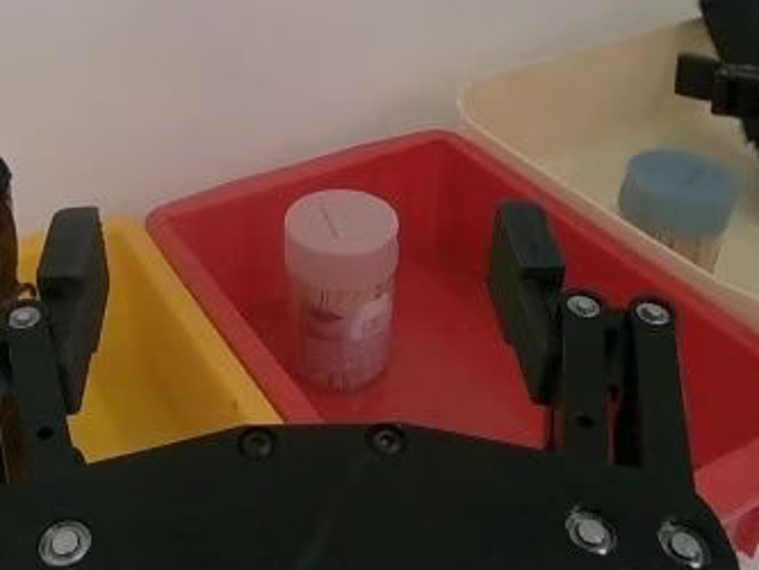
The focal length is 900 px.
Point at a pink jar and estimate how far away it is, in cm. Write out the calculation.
Position in the image: (343, 233)
Edge pixels: (341, 190), (341, 388)
Size in pixels = 388 - 190 = 198 px
True size ≈ 9.4 cm
Depth = focal length · true size / size in pixels = 900 · 9.4 / 198 = 42.7 cm
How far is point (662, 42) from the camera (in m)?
0.63
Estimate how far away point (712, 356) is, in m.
0.36
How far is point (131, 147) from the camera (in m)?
0.51
